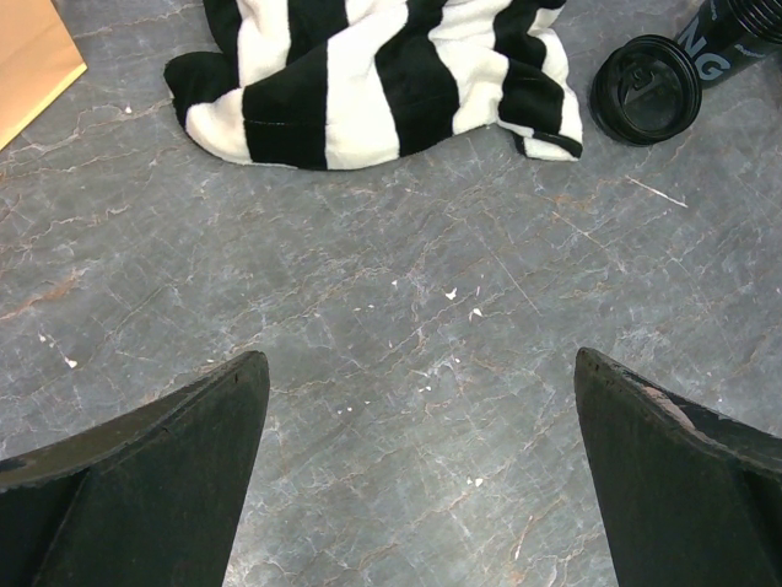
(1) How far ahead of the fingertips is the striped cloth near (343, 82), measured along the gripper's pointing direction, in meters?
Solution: 0.267 meters
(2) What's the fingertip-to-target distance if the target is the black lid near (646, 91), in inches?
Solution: 17.4 inches
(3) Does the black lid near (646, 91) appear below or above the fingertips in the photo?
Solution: Above
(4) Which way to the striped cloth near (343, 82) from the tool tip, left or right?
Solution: Left
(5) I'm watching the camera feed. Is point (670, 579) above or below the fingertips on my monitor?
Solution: Below
